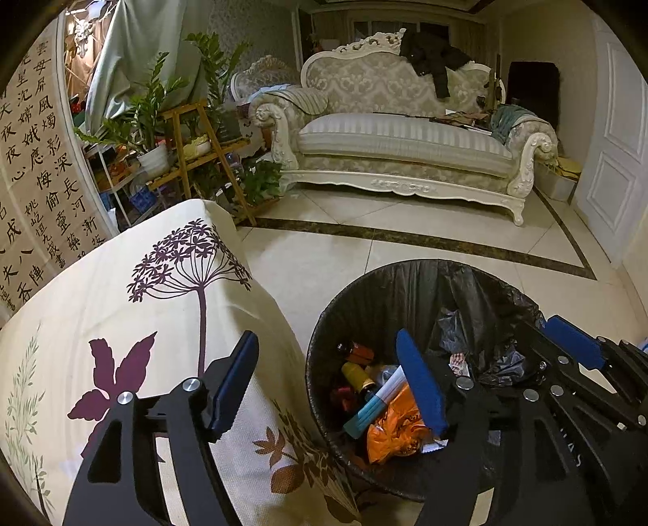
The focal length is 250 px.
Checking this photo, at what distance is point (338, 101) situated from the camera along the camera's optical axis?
1576mm

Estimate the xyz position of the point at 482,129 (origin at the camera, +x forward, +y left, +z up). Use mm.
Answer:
(1065, -915, 838)

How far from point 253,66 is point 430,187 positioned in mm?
2803

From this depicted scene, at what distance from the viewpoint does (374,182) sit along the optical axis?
4.528ft

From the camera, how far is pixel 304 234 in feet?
4.19

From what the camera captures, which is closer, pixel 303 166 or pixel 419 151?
pixel 419 151

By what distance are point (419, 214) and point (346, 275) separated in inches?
25.31

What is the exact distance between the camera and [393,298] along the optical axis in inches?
11.63

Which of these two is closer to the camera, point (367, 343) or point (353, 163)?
point (367, 343)

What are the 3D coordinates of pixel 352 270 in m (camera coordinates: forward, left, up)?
(1.075, -0.111, 0.007)

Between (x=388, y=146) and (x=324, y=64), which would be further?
(x=324, y=64)

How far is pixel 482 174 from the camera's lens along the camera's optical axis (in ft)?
3.73

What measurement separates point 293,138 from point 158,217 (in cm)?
125.1

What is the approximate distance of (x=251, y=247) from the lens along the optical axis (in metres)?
1.24

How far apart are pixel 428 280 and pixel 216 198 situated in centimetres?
123.6

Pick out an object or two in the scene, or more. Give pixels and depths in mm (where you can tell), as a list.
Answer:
- cream floral tablecloth [121,324]: 164 mm
- white door [615,154]
- plant rack [194,150]: 929 mm
- ornate white sofa [405,138]: 1128 mm
- blue-capped tube [374,403]: 226 mm
- orange wrapper [395,431]: 194 mm

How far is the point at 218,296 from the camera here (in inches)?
7.03

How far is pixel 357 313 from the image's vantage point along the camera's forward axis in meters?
0.28
